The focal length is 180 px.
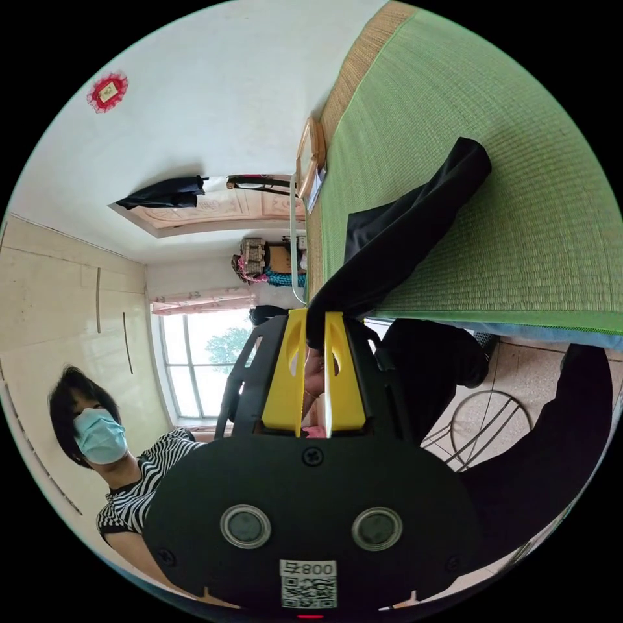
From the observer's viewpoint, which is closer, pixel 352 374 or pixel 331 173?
pixel 352 374

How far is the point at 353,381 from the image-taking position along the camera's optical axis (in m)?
0.07

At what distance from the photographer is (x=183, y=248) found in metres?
2.33

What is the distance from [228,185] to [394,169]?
1.42 m

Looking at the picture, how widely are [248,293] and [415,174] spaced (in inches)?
121.24

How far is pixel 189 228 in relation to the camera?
1850mm

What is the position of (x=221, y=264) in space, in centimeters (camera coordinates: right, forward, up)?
(-164.5, 290.6, 92.4)

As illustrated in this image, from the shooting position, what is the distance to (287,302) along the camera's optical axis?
3.27 meters

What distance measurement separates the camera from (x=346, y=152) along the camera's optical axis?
18.98 inches

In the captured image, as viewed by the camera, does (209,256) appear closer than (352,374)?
No

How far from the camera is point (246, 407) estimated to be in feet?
0.21

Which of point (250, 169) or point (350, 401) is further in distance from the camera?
point (250, 169)

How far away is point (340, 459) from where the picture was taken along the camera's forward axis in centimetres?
4.4

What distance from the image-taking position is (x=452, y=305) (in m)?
0.22

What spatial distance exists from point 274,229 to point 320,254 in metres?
1.65

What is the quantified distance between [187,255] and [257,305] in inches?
59.99

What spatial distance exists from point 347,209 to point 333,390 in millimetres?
629

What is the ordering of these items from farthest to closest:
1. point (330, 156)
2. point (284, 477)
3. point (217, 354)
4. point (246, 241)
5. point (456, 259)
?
1. point (217, 354)
2. point (246, 241)
3. point (330, 156)
4. point (456, 259)
5. point (284, 477)

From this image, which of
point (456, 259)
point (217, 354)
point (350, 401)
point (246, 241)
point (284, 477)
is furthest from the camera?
point (217, 354)

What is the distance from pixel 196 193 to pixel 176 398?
160.47 inches

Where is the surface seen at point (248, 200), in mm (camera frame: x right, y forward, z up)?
(-671, 1550, 1169)

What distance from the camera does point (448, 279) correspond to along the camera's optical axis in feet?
0.75

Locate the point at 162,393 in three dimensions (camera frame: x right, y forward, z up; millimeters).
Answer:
(-3182, 2832, -1591)
